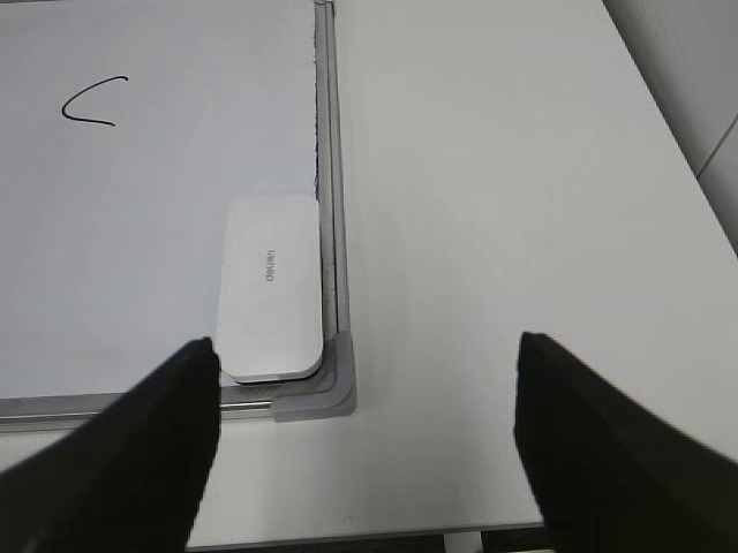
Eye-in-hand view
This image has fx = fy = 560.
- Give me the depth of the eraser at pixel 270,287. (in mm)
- Roughly 351 mm from the viewpoint.
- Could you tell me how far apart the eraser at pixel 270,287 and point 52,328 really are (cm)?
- About 13.7 cm apart.
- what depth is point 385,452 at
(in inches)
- I'd estimate 12.4 in.
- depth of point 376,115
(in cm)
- Maybe 47.9 cm.
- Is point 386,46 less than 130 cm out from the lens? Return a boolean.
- True
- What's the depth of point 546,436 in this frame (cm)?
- Depth: 10.4 cm.
